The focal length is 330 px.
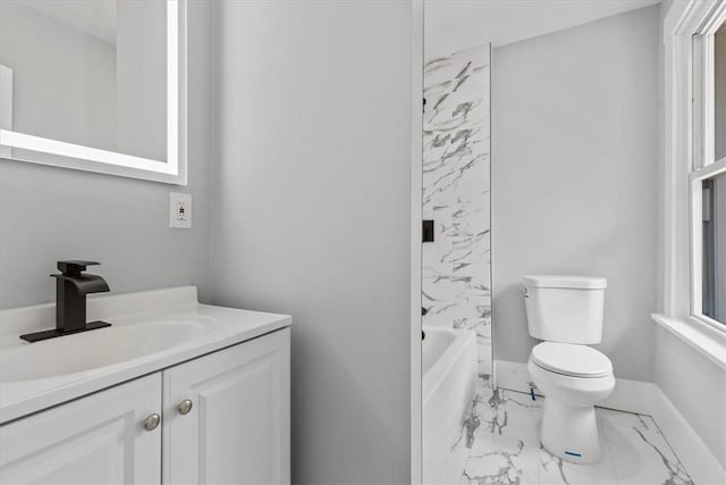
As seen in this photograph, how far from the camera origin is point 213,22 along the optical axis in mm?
1183

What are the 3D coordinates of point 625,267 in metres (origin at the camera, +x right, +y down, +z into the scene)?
(1.14, 0.11, 1.44)

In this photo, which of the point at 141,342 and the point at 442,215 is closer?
the point at 141,342

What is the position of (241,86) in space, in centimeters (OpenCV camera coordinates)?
(-41, -53, 112)

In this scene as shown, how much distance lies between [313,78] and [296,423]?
40.5 inches

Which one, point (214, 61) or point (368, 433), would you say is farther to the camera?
point (214, 61)

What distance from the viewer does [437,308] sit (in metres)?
1.79

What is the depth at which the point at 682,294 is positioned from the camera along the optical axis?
1.28m

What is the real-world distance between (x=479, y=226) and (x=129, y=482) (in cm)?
165

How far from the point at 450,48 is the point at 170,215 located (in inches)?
61.1

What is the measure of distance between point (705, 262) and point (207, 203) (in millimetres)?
1810

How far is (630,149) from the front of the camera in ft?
4.67

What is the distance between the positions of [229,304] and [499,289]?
131cm

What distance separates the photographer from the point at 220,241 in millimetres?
1172

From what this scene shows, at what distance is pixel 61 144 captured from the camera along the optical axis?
0.85m

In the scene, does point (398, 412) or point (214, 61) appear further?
point (214, 61)

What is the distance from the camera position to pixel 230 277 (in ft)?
3.76

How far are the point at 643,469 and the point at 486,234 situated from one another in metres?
1.11

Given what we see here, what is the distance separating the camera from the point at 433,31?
1.54 meters

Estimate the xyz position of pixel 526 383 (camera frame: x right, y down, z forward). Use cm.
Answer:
(82, 71, 167)

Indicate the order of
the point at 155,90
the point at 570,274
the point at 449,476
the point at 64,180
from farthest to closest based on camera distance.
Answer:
the point at 570,274 > the point at 449,476 > the point at 155,90 > the point at 64,180

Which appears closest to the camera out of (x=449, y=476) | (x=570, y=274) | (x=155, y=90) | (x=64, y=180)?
(x=64, y=180)

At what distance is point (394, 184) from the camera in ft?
2.82
